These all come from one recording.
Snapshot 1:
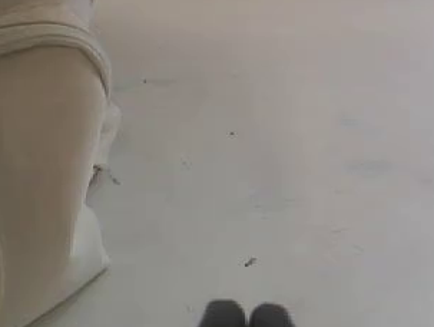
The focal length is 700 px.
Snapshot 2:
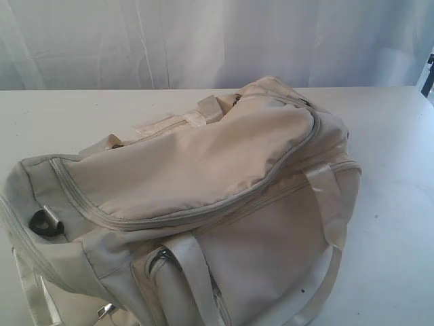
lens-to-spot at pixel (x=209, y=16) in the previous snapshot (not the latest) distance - 22.9 inches
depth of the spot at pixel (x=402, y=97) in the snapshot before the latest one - 18.6 inches
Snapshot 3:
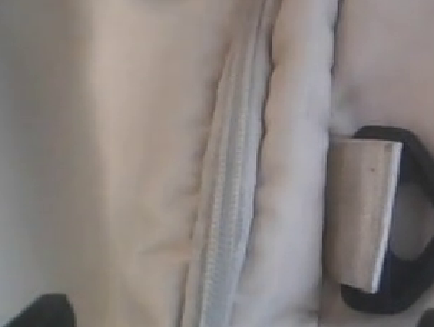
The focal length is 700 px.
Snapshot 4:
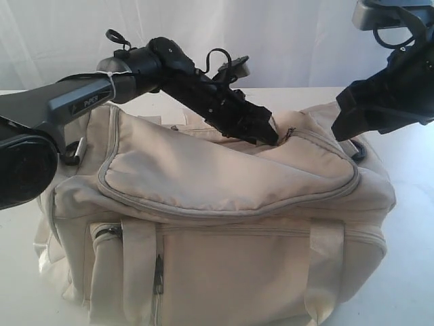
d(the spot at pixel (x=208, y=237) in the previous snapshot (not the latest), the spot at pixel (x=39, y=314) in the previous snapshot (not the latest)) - 2.7 inches
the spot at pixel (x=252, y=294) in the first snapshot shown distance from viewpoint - 13.1 inches
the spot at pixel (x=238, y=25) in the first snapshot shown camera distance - 22.3 inches
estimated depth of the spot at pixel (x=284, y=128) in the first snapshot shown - 17.6 inches
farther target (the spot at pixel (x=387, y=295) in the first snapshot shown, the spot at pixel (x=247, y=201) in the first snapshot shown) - the spot at pixel (x=247, y=201) in the first snapshot shown
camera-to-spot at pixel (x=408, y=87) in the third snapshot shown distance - 7.0 inches
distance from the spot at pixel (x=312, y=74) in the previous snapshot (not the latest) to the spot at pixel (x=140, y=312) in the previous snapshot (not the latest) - 2.9 inches
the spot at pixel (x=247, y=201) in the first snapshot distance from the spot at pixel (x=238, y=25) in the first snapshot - 8.7 inches
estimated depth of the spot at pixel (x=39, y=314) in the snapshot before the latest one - 4.2 inches
